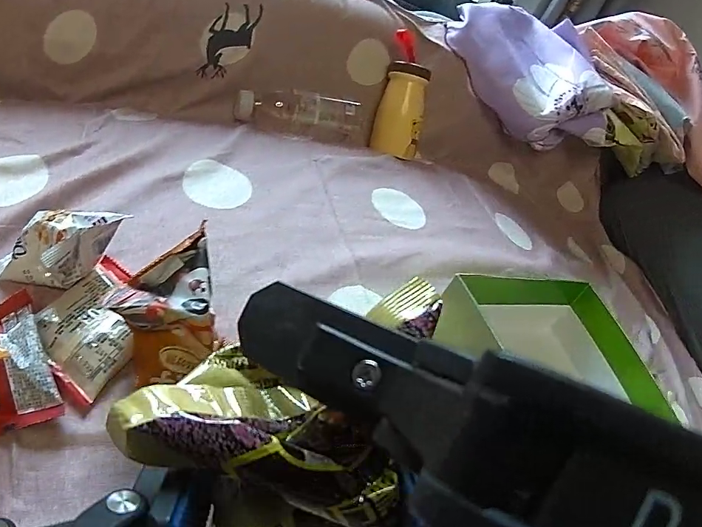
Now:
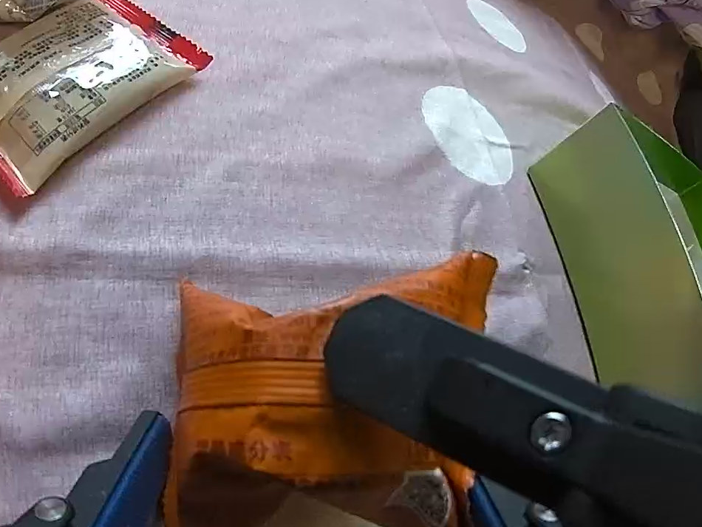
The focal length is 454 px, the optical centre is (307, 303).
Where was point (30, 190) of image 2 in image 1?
[90, 401]
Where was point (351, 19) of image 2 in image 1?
[273, 251]
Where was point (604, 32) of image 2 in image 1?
[514, 165]
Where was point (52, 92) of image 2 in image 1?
[93, 343]
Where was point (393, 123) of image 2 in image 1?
hidden
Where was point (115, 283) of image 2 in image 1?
hidden
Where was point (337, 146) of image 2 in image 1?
hidden
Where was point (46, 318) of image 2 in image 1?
[108, 468]
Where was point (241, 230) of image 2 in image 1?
hidden
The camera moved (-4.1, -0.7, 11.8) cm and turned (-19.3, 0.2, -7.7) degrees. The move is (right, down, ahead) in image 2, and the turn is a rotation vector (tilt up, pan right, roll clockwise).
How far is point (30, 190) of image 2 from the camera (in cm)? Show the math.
Match in image 1: (90, 401)
Lens distortion: too large to triangulate
Depth by eye ≈ 12.0 cm
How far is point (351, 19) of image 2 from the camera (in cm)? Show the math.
Match in image 1: (273, 251)
Lens distortion: too large to triangulate
Depth by eye ≈ 22.2 cm
